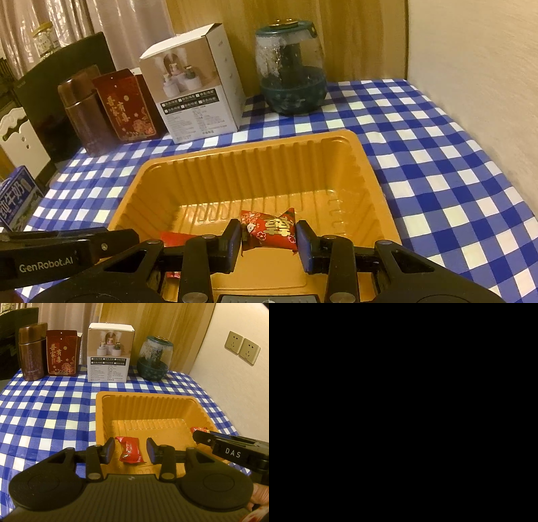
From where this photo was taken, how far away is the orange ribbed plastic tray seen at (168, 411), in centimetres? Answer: around 32.5 centimetres
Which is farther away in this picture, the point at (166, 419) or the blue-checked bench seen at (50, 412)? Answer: the point at (166, 419)
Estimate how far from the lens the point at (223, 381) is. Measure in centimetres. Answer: around 43.5 centimetres
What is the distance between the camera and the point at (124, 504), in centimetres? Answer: around 4.1 centimetres
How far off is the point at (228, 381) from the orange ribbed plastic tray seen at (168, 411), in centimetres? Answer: around 34.7 centimetres
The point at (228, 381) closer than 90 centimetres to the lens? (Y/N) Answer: Y
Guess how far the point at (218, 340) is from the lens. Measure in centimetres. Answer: around 41.6 centimetres
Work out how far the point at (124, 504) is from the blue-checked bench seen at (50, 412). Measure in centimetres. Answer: around 30.3 centimetres
